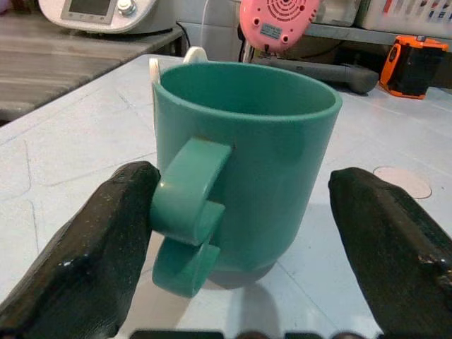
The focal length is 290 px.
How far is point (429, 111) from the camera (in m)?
0.433
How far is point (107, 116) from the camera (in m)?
0.314
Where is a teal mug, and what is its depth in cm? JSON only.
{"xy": [244, 165], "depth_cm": 9.9}
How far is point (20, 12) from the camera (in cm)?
86.0
